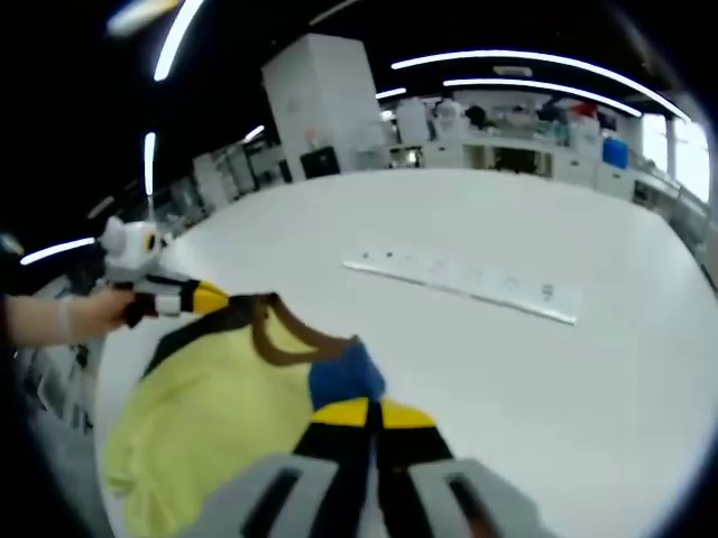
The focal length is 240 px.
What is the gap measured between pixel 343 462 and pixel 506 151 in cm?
303.9

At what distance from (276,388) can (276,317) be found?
0.324ft

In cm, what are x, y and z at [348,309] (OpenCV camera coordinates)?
(-2.3, 2.3, 25.1)

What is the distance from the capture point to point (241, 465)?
4.69 inches

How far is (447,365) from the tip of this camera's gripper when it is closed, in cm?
6.6

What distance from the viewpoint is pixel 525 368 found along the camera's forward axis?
147 millimetres

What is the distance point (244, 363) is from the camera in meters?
0.205

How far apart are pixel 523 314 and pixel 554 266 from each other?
10.7 centimetres

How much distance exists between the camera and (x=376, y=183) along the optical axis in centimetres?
71.2

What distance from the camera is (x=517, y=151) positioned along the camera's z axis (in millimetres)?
1983

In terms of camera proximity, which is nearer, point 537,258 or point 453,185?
point 537,258

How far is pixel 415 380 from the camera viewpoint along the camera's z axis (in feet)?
0.551

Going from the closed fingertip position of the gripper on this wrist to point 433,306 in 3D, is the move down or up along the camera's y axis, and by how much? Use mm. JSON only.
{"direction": "up", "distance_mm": 38}

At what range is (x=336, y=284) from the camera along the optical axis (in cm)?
29.5

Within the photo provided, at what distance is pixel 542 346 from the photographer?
0.511ft

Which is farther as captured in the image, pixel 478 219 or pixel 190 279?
pixel 478 219

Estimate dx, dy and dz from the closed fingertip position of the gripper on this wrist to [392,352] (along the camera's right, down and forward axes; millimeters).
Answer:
(8, -1, 67)

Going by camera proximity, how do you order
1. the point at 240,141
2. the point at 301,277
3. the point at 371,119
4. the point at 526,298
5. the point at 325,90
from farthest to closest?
the point at 240,141 → the point at 371,119 → the point at 325,90 → the point at 301,277 → the point at 526,298

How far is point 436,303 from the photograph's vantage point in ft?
0.754

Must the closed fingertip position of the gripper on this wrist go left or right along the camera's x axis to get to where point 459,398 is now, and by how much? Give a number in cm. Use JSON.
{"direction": "right", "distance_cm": 5.3}

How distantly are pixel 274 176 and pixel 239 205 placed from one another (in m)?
4.108

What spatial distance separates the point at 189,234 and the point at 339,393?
145.8 centimetres

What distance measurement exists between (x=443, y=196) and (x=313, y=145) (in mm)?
2424

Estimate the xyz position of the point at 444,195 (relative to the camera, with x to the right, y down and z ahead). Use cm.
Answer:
(17.2, -21.3, 48.9)

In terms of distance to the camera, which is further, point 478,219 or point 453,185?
point 453,185

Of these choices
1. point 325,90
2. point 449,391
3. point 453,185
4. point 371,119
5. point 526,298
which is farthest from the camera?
point 371,119

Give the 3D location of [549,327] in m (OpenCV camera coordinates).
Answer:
(0.164, 0.036, 0.167)
